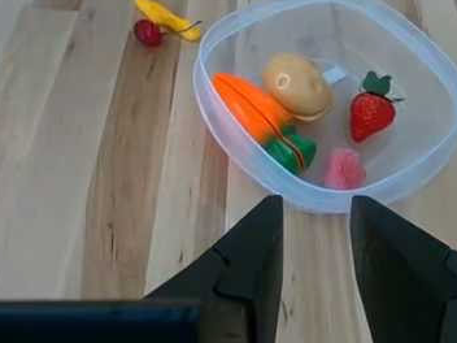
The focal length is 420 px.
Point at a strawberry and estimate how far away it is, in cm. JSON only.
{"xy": [370, 108], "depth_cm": 29.0}
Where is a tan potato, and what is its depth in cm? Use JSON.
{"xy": [296, 83], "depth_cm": 28.4}
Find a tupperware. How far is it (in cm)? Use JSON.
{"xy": [327, 22], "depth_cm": 36.7}
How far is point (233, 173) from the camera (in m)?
0.291
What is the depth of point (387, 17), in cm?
34.4
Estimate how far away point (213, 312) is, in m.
0.040
